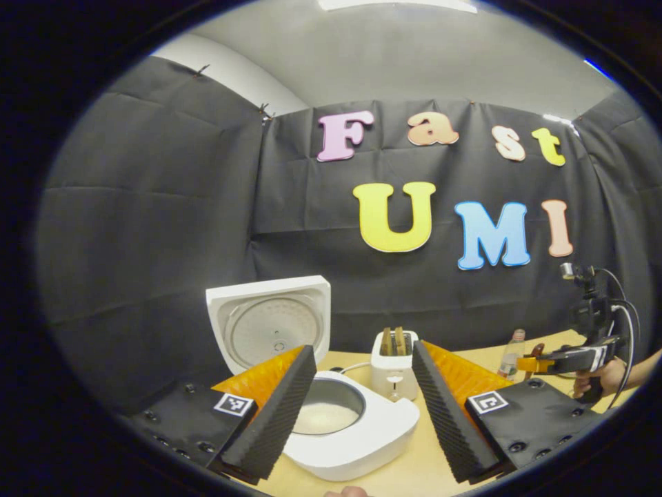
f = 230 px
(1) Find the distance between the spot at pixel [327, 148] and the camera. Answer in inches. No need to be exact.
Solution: It's roughly 40 in from the lens.
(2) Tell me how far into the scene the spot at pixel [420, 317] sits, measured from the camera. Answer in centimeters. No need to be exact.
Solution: Estimated at 86 cm.
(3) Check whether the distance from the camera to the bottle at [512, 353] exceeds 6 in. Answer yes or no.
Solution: Yes
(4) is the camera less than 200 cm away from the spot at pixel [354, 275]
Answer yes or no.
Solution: Yes
